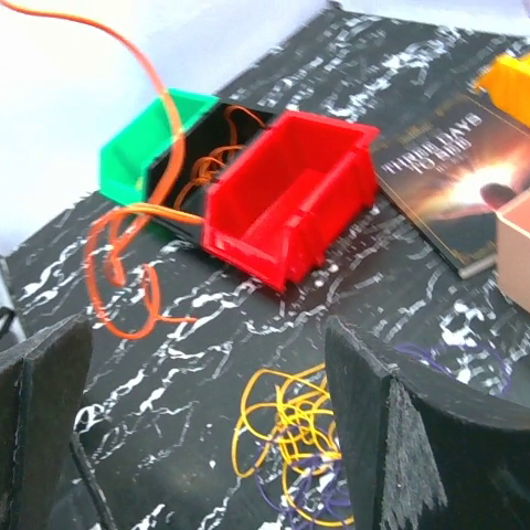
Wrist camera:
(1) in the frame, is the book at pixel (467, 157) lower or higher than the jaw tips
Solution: higher
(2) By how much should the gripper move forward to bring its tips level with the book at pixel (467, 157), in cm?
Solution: 31.7 cm
